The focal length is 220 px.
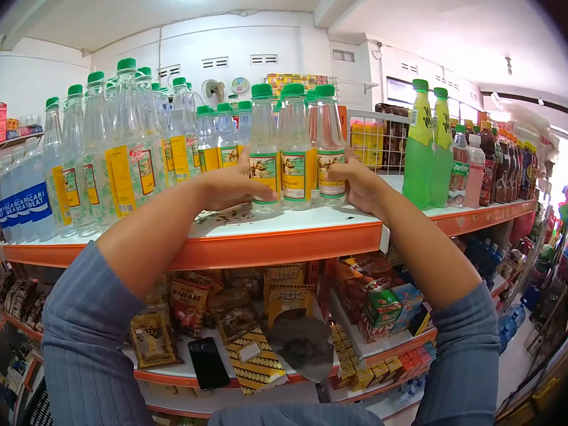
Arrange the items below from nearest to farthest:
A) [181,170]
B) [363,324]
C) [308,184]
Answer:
[308,184]
[181,170]
[363,324]

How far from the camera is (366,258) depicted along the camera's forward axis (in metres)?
0.699

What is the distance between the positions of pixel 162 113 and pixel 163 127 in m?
0.031

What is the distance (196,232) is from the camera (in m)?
0.268

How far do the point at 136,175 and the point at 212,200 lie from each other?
0.114m

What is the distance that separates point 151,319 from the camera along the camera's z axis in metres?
0.446

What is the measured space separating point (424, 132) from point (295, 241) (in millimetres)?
270

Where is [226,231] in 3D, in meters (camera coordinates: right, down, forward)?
(-0.074, 0.023, 0.272)

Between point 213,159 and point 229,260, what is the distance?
0.281 m

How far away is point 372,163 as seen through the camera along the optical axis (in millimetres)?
613

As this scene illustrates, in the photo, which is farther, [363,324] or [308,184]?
[363,324]

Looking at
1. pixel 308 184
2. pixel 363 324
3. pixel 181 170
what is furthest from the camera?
pixel 363 324

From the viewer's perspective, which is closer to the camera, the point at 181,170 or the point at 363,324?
the point at 181,170

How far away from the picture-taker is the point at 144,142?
0.798ft

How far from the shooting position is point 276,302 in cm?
58.4

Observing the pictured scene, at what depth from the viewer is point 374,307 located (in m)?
0.464

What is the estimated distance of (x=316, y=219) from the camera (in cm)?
30.0

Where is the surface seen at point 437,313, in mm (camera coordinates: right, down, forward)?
(211, 134, 217)

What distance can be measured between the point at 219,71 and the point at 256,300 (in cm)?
282.1

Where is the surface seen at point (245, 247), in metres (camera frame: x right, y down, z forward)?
(-0.047, 0.042, 0.261)

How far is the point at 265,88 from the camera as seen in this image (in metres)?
0.271

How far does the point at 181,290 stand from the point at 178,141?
41.7 cm
